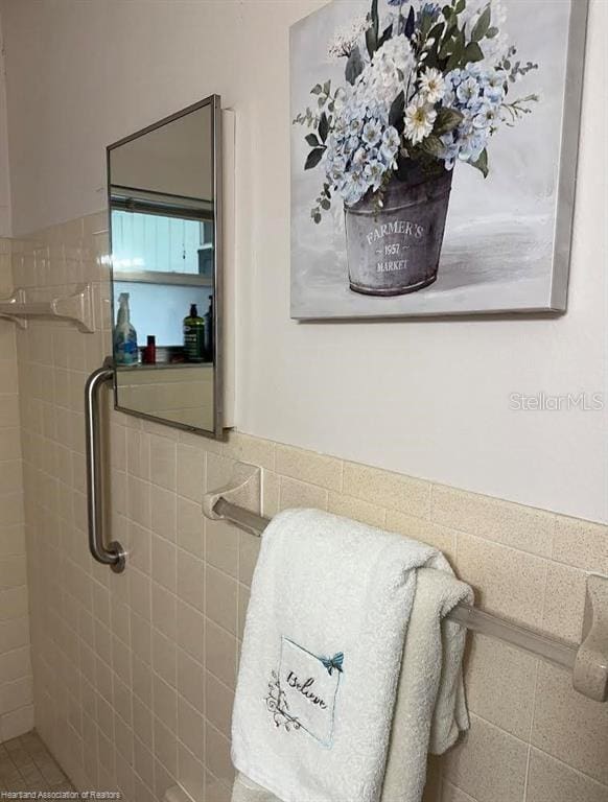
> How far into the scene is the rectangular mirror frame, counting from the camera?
1.57m
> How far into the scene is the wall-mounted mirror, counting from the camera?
1.72m
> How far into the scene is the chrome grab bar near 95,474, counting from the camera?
1.96m
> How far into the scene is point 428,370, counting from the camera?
1.27m
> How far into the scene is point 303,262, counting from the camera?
1.40m
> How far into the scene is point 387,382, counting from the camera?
1.33m
